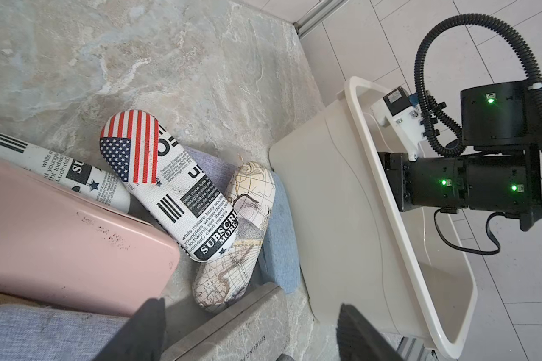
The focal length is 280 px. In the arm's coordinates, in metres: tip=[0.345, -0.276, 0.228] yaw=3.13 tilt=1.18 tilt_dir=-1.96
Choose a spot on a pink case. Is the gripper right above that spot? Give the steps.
Pink case: at (9, 234)
Going straight down, the gripper lands at: (101, 322)
Error right in the image ≈ -0.066 m
Error up in the image ≈ 0.045 m
Image right, in the arm's axes = (cos(yaw), sin(yaw)) = (cos(3.13), sin(3.13)) = (-1.000, 0.012)
Image up, in the arm's axes = (-sin(yaw), cos(yaw)) = (-0.012, -1.000)
Move = error right × image right + error up × image up = -0.066 × (-1.000, 0.012) + 0.045 × (-0.012, -1.000) = (0.065, -0.046) m
New position = tip + move = (0.345, -0.276) + (0.065, -0.046) = (0.410, -0.322) m
Distance to move = √(0.065² + (-0.046)²) = 0.080 m
Lined up (within 0.02 m)? 0.080 ≥ 0.02, so no
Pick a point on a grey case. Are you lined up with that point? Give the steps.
Grey case: at (227, 352)
Going straight down, the gripper lands at: (101, 322)
Error right in the image ≈ 0.112 m
Error up in the image ≈ -0.019 m
Image right, in the arm's axes = (cos(yaw), sin(yaw)) = (cos(3.13), sin(3.13)) = (-1.000, 0.012)
Image up, in the arm's axes = (-sin(yaw), cos(yaw)) = (-0.012, -1.000)
Move = error right × image right + error up × image up = 0.112 × (-1.000, 0.012) + (-0.019) × (-0.012, -1.000) = (-0.112, 0.020) m
New position = tip + move = (0.345, -0.276) + (-0.112, 0.020) = (0.233, -0.256) m
Distance to move = √((-0.112)² + 0.020²) = 0.114 m
Lined up (within 0.02 m)? 0.114 ≥ 0.02, so no
